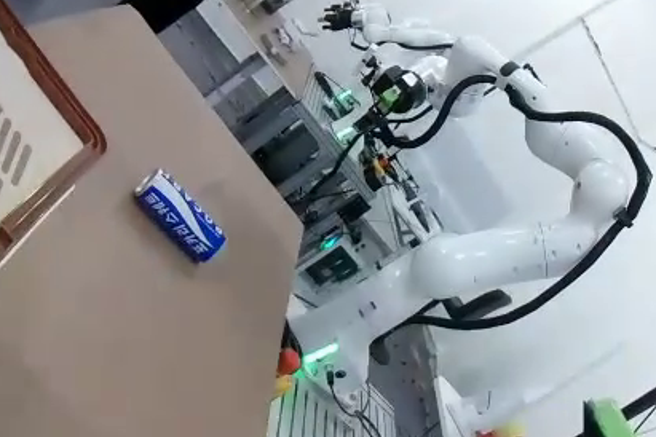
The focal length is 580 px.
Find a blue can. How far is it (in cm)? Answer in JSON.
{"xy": [160, 196], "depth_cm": 74.0}
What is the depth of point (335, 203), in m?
2.178
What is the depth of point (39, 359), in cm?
44.3
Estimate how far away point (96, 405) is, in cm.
48.7
